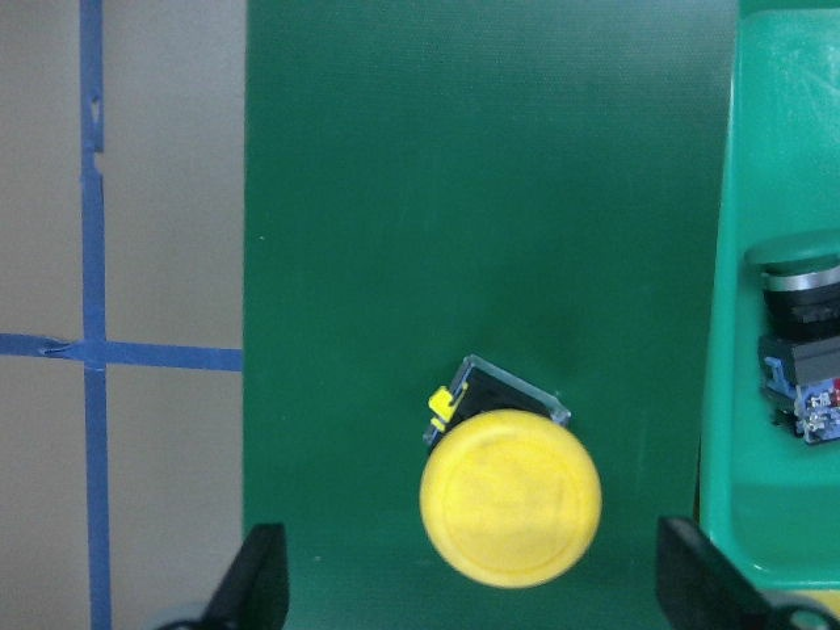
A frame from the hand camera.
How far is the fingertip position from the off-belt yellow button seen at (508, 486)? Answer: 2.3 cm
